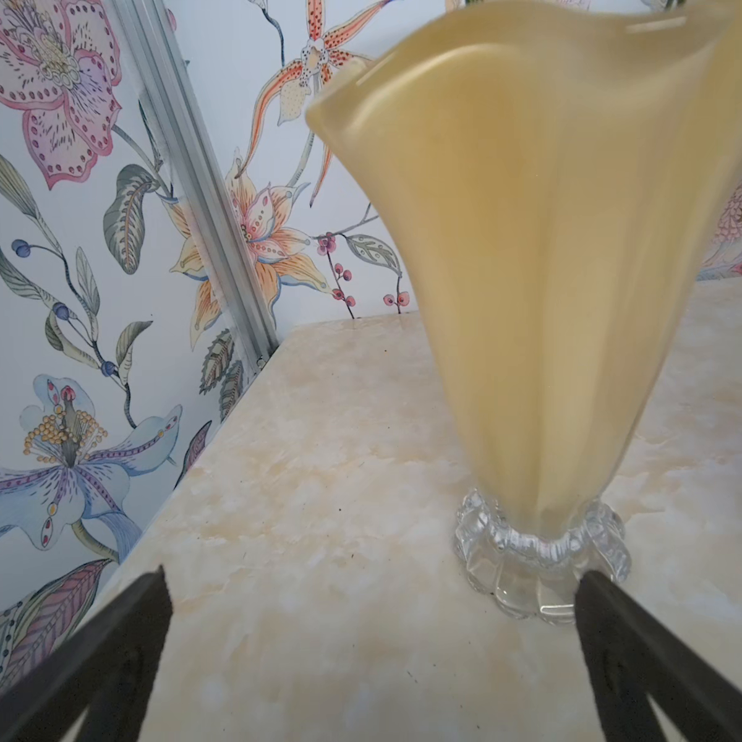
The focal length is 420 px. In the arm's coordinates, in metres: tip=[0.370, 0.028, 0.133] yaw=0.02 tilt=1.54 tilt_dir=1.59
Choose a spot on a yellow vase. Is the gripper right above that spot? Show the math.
Yellow vase: at (546, 140)
Spot straight below the gripper: below the image
Gap right in the image ≈ 0.054 m
Gap up in the image ≈ 0.041 m
Image right, in the arm's axes = (cos(yaw), sin(yaw)) = (cos(0.02), sin(0.02)) = (1.000, 0.020)
Image up, in the arm's axes = (-sin(yaw), cos(yaw)) = (-0.020, 1.000)
Move = gap right × image right + gap up × image up = 0.054 × (1.000, 0.020) + 0.041 × (-0.020, 1.000) = (0.053, 0.042) m
New position = tip + move = (0.370, 0.028) + (0.053, 0.042) = (0.423, 0.070) m
Length of the move = √(0.053² + 0.042²) = 0.068 m
Lined up (within 0.02 m)? 0.068 ≥ 0.02, so no
